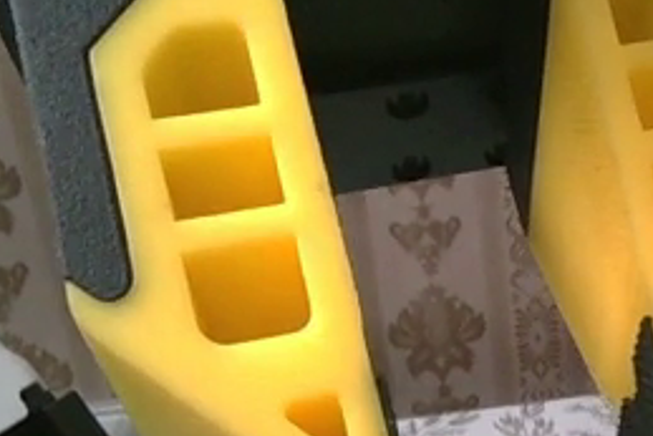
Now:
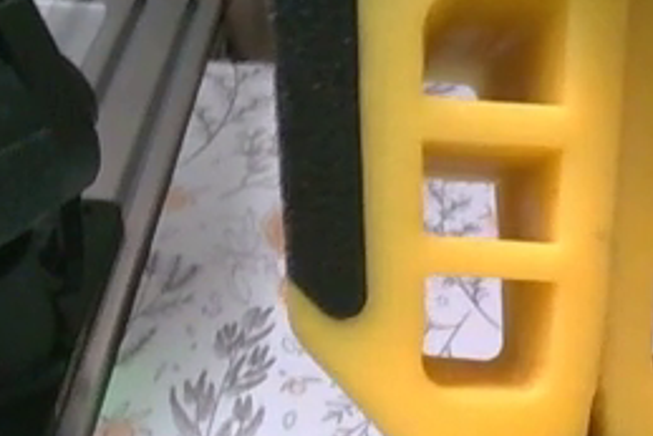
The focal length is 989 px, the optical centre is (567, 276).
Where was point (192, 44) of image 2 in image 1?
hidden
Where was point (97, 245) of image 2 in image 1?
out of view
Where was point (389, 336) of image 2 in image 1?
moved
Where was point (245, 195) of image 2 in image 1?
out of view
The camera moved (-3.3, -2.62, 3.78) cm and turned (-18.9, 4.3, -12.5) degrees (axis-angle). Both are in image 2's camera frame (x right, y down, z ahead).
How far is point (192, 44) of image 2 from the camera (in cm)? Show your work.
In image 1: hidden, so can't triangulate
Depth: about 56.4 cm
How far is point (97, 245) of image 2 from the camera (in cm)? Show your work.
In image 1: out of view, so can't triangulate
Depth: about 42.5 cm
